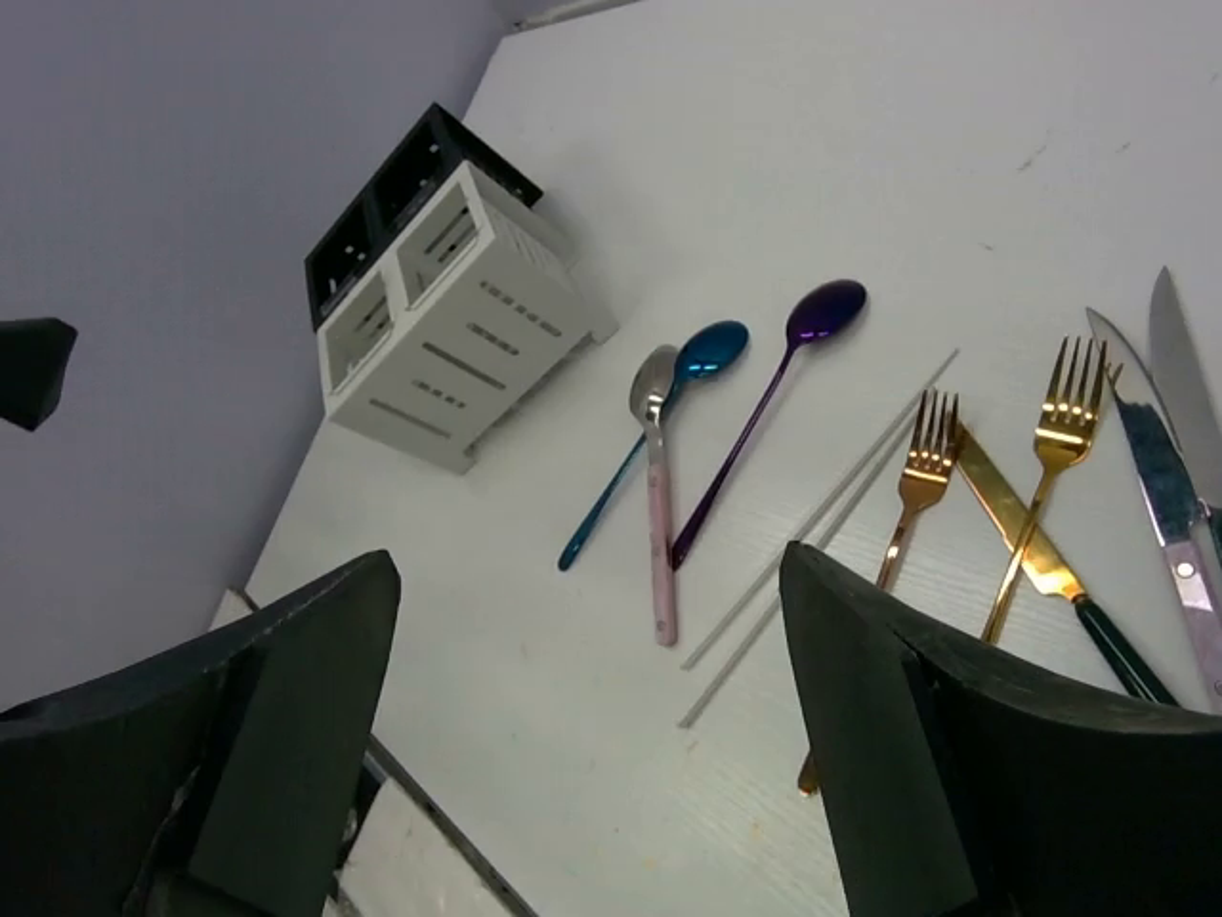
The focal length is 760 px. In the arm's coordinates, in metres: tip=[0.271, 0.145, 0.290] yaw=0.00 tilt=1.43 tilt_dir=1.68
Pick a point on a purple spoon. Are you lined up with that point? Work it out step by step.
Purple spoon: pixel (827, 312)
Going straight down, the gripper lands at: (975, 738)
Error right in the picture ≈ -0.021 m
Error up in the picture ≈ 0.237 m
Picture right, in the arm's axes = (cos(yaw), sin(yaw)) = (cos(0.00), sin(0.00)) = (1.000, 0.000)
Picture up, in the arm's axes = (-sin(yaw), cos(yaw)) = (0.000, 1.000)
Move = error right × picture right + error up × picture up = -0.021 × (1.000, 0.000) + 0.237 × (0.000, 1.000) = (-0.021, 0.237) m
Target = tip + move = (0.271, 0.145) + (-0.021, 0.237) = (0.250, 0.382) m
Length of the move = √((-0.021)² + 0.237²) = 0.238 m
Lined up (within 0.02 m)? 0.238 ≥ 0.02, so no
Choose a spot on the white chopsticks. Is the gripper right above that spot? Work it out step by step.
White chopsticks: pixel (821, 505)
Going straight down, the gripper lands at: (975, 738)
Error right in the picture ≈ -0.050 m
Error up in the picture ≈ 0.127 m
Picture right, in the arm's axes = (cos(yaw), sin(yaw)) = (cos(0.00), sin(0.00)) = (1.000, 0.000)
Picture up, in the arm's axes = (-sin(yaw), cos(yaw)) = (0.000, 1.000)
Move = error right × picture right + error up × picture up = -0.050 × (1.000, 0.000) + 0.127 × (0.000, 1.000) = (-0.050, 0.127) m
Target = tip + move = (0.271, 0.145) + (-0.050, 0.127) = (0.221, 0.272) m
Length of the move = √((-0.050)² + 0.127²) = 0.136 m
Lined up (within 0.02 m)? 0.136 ≥ 0.02, so no
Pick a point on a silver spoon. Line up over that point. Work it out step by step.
Silver spoon: pixel (659, 505)
Going straight down, the gripper lands at: (975, 738)
Error right in the picture ≈ -0.153 m
Error up in the picture ≈ 0.158 m
Picture right, in the arm's axes = (cos(yaw), sin(yaw)) = (cos(0.00), sin(0.00)) = (1.000, 0.000)
Picture up, in the arm's axes = (-sin(yaw), cos(yaw)) = (0.000, 1.000)
Move = error right × picture right + error up × picture up = -0.153 × (1.000, 0.000) + 0.158 × (0.000, 1.000) = (-0.153, 0.158) m
Target = tip + move = (0.271, 0.145) + (-0.153, 0.158) = (0.118, 0.303) m
Length of the move = √((-0.153)² + 0.158²) = 0.220 m
Lined up already (within 0.02 m)? 0.220 ≥ 0.02, so no
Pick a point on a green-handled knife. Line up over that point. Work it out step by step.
Green-handled knife: pixel (1117, 652)
Going straight down, the gripper lands at: (975, 738)
Error right in the picture ≈ 0.064 m
Error up in the picture ≈ 0.025 m
Picture right, in the arm's axes = (cos(yaw), sin(yaw)) = (cos(0.00), sin(0.00)) = (1.000, 0.000)
Picture up, in the arm's axes = (-sin(yaw), cos(yaw)) = (0.000, 1.000)
Move = error right × picture right + error up × picture up = 0.064 × (1.000, 0.000) + 0.025 × (0.000, 1.000) = (0.064, 0.025) m
Target = tip + move = (0.271, 0.145) + (0.064, 0.025) = (0.335, 0.170) m
Length of the move = √(0.064² + 0.025²) = 0.069 m
Lined up already (within 0.02 m)? 0.069 ≥ 0.02, so no
